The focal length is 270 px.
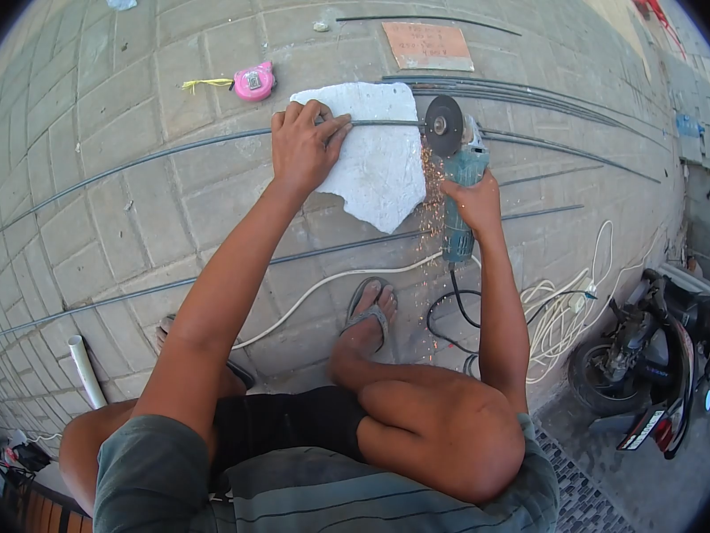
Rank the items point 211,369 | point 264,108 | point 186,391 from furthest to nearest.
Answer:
point 264,108, point 211,369, point 186,391

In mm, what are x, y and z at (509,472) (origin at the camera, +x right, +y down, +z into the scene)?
(129, 170, 151)

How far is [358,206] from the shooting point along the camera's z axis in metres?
0.426

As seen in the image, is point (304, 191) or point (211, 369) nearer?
point (211, 369)

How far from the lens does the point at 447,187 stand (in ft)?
1.288

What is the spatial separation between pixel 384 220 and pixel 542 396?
1426mm

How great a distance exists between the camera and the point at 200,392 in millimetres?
202

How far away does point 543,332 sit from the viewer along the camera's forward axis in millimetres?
827

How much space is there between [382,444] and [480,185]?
374mm

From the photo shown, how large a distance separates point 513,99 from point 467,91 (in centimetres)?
16.9

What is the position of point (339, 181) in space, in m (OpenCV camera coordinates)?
(-0.023, -0.131, 0.406)

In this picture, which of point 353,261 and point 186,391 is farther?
point 353,261

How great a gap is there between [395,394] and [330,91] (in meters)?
0.427

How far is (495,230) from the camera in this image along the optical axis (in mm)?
358

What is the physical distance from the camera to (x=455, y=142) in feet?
1.158

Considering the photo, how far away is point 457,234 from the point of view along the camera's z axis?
0.428 m

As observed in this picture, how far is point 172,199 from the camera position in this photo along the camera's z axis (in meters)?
0.407

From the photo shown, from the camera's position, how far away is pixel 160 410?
0.171 metres

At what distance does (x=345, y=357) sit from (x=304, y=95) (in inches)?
18.14

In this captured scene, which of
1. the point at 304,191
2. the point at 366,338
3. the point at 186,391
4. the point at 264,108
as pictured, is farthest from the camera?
the point at 366,338

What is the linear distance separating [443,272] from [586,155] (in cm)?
75.1

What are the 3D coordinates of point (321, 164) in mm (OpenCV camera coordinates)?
(-45, -137, 350)

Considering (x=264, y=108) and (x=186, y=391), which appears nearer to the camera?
(x=186, y=391)
